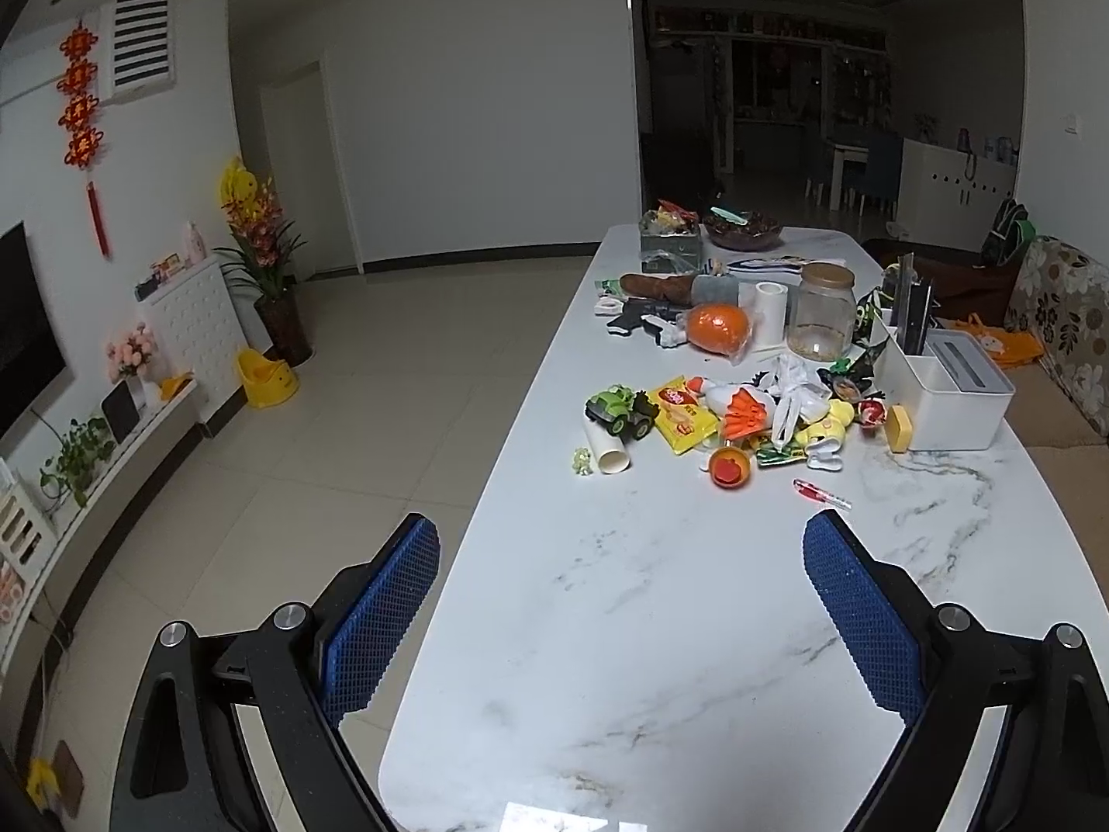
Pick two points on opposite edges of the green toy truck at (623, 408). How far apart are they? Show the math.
Real size ≈ 6.8 cm
Edge pixels: (607, 431), (638, 390)
Size in pixels = √((638 − 607)² + (431 − 390)²) = 51 px
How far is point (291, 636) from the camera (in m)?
0.062
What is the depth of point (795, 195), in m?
5.017
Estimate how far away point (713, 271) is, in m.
1.072
